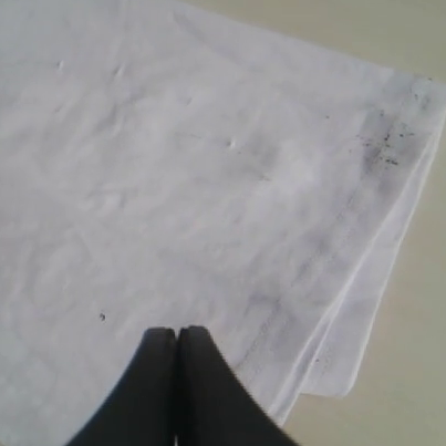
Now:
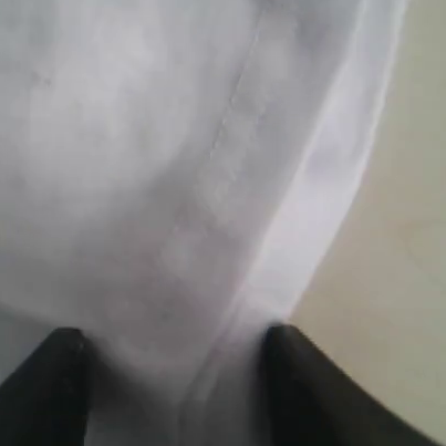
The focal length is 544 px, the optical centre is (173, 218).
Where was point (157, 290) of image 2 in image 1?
[249, 313]
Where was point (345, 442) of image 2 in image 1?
on the gripper
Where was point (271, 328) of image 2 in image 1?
on the gripper
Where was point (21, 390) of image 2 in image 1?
on the gripper
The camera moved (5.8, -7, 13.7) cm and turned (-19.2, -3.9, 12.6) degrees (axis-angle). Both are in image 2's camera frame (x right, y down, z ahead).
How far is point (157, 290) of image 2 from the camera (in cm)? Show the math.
In image 1: (249, 313)
Lens distortion: small
With the camera's turn undone = (249, 313) rotated by (19.2, 3.9, -12.6) degrees = (287, 107)
Disparity in y = 107 − 290 = -183 px
Pixels from centre = 107 − 218 = -111 px
Depth = (focal length × move down − pixels from centre × move ahead) ÷ disparity = (544 × (-7) − (-111) × 13.7) ÷ (-183) = (-3808 − (-1520.7)) ÷ (-183) = -2287.3 ÷ (-183) = 12.5 cm
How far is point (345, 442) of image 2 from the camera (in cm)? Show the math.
In image 1: it moves with the camera, so can't triangulate
Depth ≈ 7.5 cm
